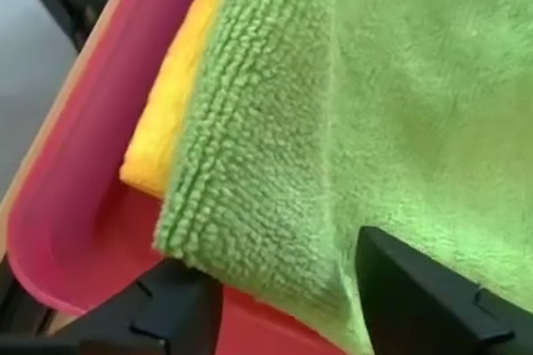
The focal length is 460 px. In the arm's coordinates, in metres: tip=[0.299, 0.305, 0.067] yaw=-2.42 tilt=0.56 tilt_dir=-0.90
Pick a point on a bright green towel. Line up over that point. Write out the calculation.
Bright green towel: pixel (440, 40)
Going straight down, the gripper lands at: (295, 247)
Offset right in the picture ≈ 0.042 m
Offset up in the picture ≈ 0.057 m
Picture right, in the arm's axes = (cos(yaw), sin(yaw)) = (cos(-2.42), sin(-2.42)) = (-0.751, -0.661)
Picture up, in the arm's axes = (-sin(yaw), cos(yaw)) = (0.661, -0.751)
Move = offset right · picture right + offset up · picture up = 0.042 · (-0.751, -0.661) + 0.057 · (0.661, -0.751) = (0.006, -0.071) m
Goal = tip + move = (0.299, 0.305) + (0.006, -0.071) = (0.305, 0.234) m
Distance to move = √(0.006² + (-0.071)²) = 0.071 m
Lined up to begin with (within 0.02 m)? 0.071 ≥ 0.02, so no
